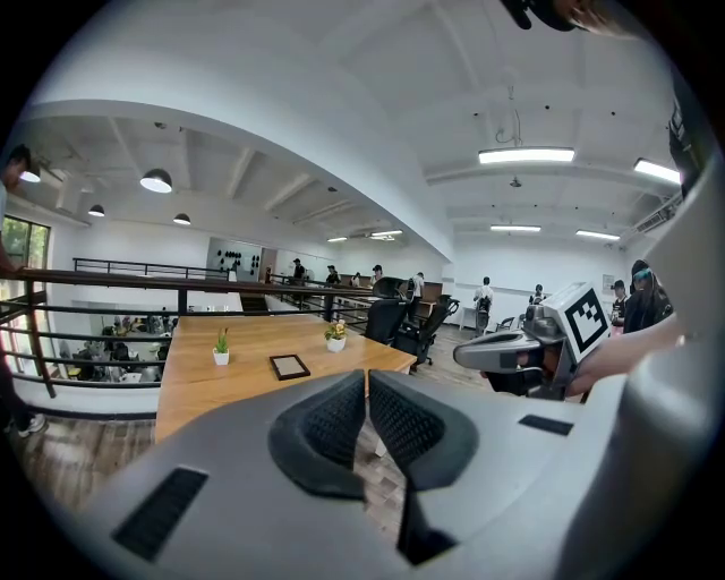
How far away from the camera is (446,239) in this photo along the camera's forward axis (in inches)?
171.38

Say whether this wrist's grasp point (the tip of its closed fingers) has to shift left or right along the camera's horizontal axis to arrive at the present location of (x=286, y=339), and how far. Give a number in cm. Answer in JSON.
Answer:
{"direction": "left", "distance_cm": 40.4}

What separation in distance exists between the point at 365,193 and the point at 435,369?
2.629 metres

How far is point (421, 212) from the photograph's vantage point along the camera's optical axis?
3.101 m

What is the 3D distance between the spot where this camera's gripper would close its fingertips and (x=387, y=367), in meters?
0.652

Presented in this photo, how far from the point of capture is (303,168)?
1.393 m

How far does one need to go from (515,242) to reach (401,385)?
20.075 feet

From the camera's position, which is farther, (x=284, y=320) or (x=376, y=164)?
(x=376, y=164)

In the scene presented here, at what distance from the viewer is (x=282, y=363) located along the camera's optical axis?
57.6 cm

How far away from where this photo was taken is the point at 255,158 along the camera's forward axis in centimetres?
279.1

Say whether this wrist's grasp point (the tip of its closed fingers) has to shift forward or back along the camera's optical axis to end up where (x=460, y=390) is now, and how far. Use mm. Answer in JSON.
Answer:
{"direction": "back", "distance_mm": 45}

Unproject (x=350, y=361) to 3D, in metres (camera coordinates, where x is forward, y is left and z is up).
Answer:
(0.702, 0.052, -0.316)

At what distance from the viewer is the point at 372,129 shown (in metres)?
1.840

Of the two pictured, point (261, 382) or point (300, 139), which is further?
point (300, 139)

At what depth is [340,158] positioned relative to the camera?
155.2cm

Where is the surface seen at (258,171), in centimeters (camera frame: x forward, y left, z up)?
(327.2, 250.0, 282.9)

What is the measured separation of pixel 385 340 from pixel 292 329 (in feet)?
2.359

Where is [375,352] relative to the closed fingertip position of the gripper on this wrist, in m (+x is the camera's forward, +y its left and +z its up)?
(0.730, -0.058, -0.275)

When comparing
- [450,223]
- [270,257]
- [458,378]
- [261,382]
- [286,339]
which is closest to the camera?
[261,382]

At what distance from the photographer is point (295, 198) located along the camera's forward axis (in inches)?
176.54

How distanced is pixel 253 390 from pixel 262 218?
20.518 ft

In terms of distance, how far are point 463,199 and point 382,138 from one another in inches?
104.99

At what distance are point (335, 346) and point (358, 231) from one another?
5515mm

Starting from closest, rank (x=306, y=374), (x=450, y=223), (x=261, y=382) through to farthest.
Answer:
(x=261, y=382) → (x=306, y=374) → (x=450, y=223)

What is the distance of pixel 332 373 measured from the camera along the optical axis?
23.11 inches

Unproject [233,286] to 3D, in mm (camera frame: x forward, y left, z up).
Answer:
(1060, 924, 19)

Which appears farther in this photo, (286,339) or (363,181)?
(363,181)
